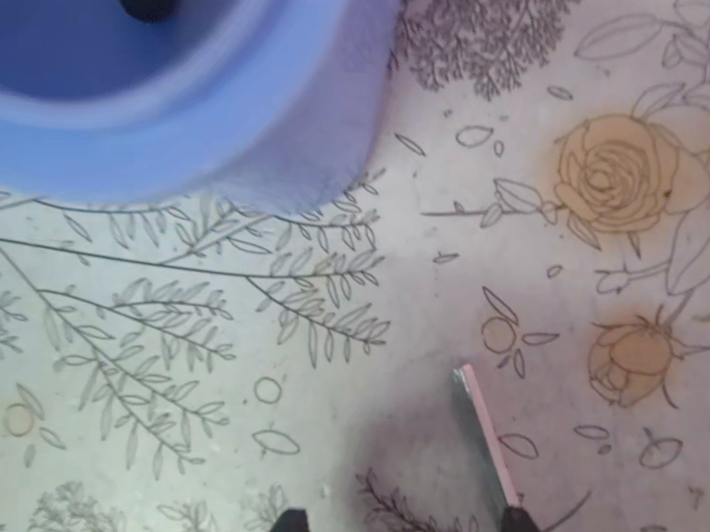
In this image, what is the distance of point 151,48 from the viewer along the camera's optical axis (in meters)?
0.126

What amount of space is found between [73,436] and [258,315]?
5.3 cm

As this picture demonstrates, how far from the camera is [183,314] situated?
0.123 m

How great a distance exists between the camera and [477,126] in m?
0.113

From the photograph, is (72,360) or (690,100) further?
(72,360)

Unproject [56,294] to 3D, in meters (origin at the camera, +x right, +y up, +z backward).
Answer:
(-0.073, -0.007, -0.129)

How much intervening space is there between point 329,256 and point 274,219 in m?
0.016

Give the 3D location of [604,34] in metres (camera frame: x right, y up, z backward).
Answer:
(0.059, 0.051, -0.109)

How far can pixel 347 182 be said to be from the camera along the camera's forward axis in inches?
4.43

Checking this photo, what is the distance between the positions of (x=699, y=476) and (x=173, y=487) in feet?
0.393

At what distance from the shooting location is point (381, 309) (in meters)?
0.114

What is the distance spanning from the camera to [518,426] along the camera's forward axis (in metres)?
0.107

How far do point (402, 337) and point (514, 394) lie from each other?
1.11 inches

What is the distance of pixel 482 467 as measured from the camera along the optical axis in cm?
10.8

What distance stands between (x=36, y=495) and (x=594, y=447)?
0.434 feet

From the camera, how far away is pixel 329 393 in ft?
0.378

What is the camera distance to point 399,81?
0.117 m

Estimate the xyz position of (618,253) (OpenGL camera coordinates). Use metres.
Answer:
(0.061, 0.003, -0.106)

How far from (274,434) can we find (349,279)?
0.125 feet

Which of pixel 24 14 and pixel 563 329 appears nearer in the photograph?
pixel 563 329

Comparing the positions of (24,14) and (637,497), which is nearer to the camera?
(637,497)
